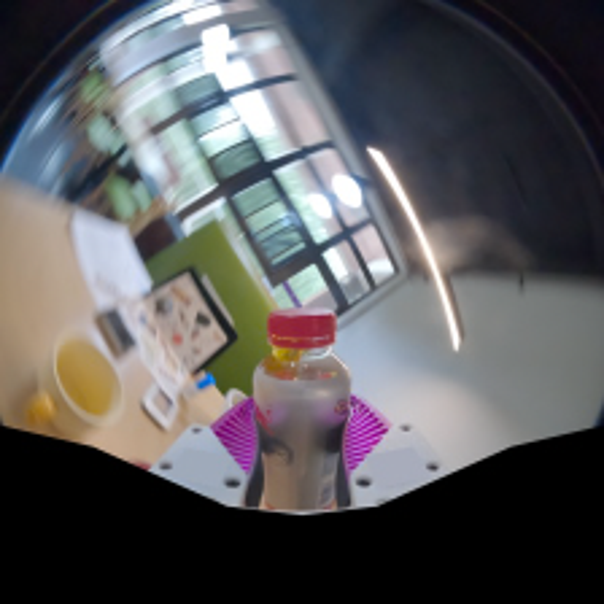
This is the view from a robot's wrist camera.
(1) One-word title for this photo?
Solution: Bottle
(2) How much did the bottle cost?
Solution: Can't tell from the photo.
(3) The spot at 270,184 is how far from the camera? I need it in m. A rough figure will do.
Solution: ~2.7 meters
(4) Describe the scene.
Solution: A gripper with purple ridged fingers holds a clear bottle with a red cap in an indoor room. To the left is a light wooden table with a bowl-like container, papers and a screen or picture with small images on it, next to a green panel. Behind are large gridded windows, plants and a long bright strip light, all tilted in the view.
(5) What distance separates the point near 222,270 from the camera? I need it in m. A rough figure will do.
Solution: ~1.1 meters
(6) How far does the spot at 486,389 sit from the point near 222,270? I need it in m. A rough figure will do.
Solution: ~1.6 meters
